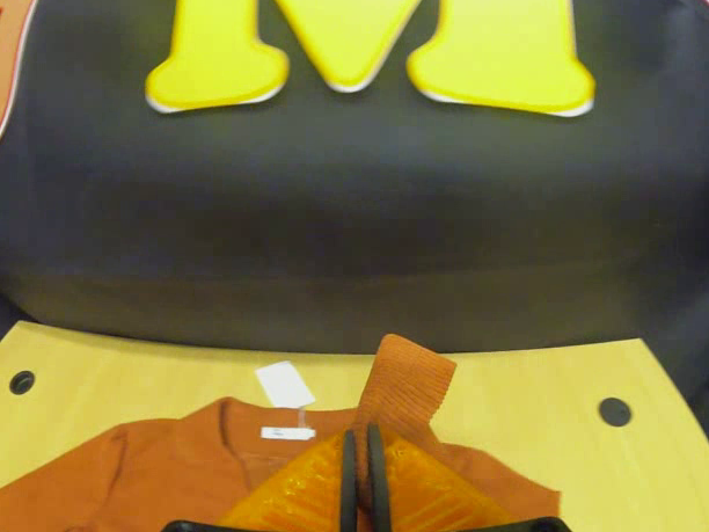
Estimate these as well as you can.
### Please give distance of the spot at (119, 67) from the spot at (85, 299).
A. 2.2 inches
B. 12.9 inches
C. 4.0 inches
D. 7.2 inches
B

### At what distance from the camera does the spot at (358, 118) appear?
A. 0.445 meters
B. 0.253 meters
B

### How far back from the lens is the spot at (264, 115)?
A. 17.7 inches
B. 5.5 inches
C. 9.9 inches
C

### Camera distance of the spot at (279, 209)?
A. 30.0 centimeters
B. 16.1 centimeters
A

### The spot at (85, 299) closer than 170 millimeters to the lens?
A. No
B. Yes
A

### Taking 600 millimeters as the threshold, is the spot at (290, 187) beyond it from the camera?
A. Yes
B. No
B

